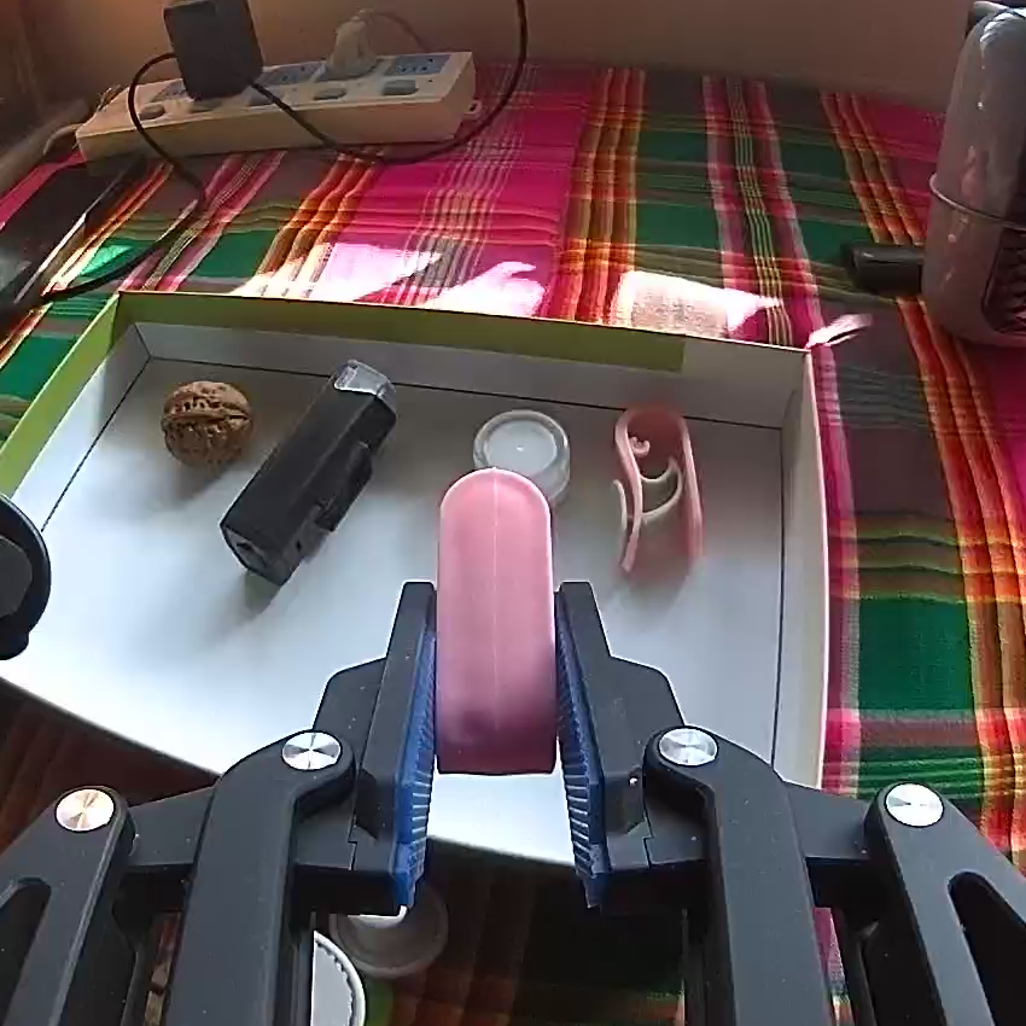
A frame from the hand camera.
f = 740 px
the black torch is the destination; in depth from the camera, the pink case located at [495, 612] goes farther
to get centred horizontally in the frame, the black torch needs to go right.
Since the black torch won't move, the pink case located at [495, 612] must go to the left in the image to meet it.
